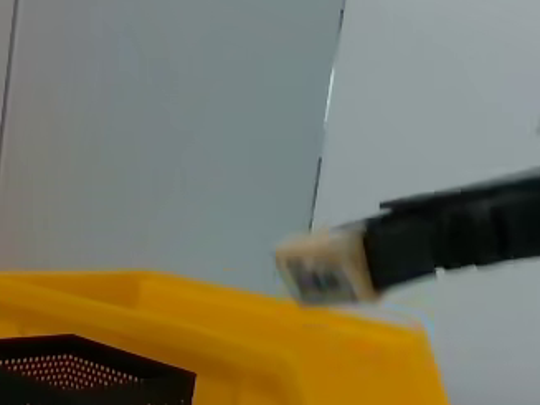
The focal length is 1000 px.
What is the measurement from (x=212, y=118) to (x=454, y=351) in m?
0.318

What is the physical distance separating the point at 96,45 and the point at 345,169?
0.348m

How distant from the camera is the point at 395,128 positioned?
0.919 metres

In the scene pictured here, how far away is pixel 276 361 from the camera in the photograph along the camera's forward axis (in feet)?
1.309

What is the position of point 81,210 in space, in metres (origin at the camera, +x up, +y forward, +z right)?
(-0.005, 0.648, -0.122)

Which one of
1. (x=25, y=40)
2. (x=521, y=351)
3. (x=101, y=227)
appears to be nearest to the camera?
(x=25, y=40)

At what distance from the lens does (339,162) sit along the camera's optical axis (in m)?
0.932

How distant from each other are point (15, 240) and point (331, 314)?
0.199 m

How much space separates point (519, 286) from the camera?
0.891 meters

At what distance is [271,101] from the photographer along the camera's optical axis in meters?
0.842

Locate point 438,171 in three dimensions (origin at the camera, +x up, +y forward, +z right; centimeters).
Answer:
(2.8, 90.9, 14.9)

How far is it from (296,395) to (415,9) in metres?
0.588

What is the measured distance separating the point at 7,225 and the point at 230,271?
26.5cm

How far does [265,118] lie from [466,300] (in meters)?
0.246

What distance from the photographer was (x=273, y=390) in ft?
1.325

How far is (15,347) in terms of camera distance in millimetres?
400

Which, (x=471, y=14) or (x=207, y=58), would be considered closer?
(x=207, y=58)

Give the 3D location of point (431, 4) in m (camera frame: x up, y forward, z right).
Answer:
(0.175, 0.913, 0.142)

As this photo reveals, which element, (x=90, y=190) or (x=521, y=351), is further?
(x=521, y=351)

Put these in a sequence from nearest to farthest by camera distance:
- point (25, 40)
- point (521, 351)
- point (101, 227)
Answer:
point (25, 40) < point (101, 227) < point (521, 351)

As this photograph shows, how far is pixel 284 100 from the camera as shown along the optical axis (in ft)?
2.827

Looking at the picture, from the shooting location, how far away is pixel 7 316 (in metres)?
0.479

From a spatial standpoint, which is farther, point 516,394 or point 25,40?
point 516,394
